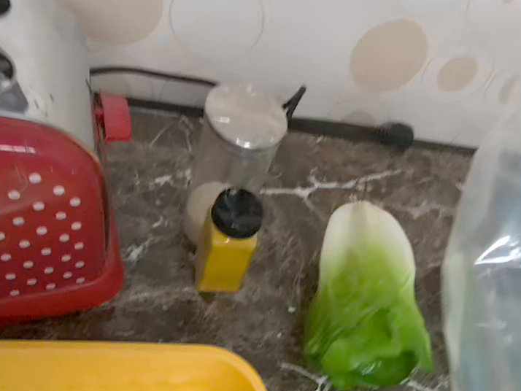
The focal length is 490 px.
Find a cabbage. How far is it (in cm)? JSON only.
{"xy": [364, 324], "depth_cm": 44.3}
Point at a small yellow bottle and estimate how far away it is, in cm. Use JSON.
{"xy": [238, 212], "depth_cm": 40.9}
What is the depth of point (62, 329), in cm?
41.2
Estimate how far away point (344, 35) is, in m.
0.605
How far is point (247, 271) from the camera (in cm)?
45.8
